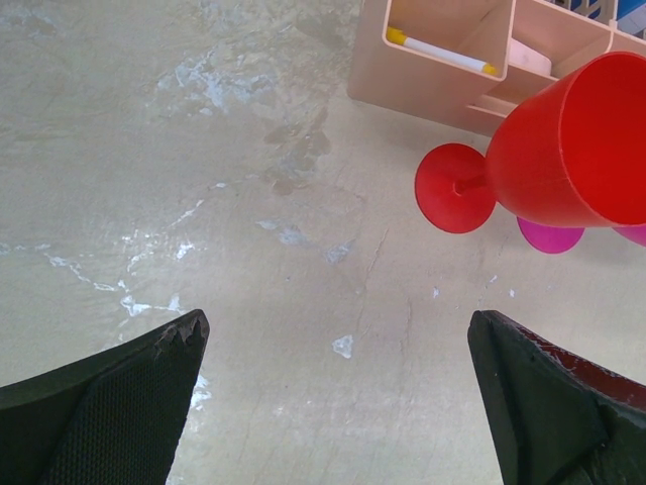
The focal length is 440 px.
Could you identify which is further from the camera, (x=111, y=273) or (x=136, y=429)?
(x=111, y=273)

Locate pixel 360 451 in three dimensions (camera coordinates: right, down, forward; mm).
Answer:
(29, 158, 325)

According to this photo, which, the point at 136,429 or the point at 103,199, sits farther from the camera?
the point at 103,199

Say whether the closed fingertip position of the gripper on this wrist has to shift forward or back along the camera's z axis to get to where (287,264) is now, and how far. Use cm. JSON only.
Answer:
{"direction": "forward", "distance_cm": 17.4}

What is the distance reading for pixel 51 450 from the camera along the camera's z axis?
0.263 ft

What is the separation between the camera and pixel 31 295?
292 millimetres

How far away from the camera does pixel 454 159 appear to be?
13.69 inches

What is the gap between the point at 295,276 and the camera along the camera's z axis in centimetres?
32.2

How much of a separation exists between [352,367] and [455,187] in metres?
0.164

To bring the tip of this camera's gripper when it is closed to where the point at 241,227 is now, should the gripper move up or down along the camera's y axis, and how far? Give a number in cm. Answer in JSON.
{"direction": "up", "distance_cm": 3.7}

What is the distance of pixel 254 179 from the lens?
0.320m

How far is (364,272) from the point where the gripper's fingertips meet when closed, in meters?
0.185

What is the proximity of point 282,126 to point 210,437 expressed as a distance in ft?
0.738

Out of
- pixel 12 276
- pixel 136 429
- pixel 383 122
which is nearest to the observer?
pixel 136 429

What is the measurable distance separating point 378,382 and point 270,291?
4.26 inches

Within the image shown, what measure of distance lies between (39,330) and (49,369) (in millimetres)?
25

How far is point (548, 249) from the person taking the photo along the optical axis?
362 millimetres

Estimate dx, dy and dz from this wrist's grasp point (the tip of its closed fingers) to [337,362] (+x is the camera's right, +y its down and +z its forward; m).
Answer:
(0.003, 0.063, 0.177)

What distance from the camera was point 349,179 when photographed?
1.093 feet

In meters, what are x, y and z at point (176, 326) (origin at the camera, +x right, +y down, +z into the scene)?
(-0.042, 0.024, 0.130)

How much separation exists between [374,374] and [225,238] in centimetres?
15.0

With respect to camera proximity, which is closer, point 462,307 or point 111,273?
point 111,273

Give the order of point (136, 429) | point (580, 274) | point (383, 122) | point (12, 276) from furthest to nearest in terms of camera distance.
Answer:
point (580, 274) > point (383, 122) > point (12, 276) > point (136, 429)

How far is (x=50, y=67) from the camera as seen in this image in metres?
0.300

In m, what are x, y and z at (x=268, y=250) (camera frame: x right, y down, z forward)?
(-0.038, 0.006, 0.320)

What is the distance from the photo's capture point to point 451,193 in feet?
1.131

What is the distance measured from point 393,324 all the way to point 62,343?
224mm
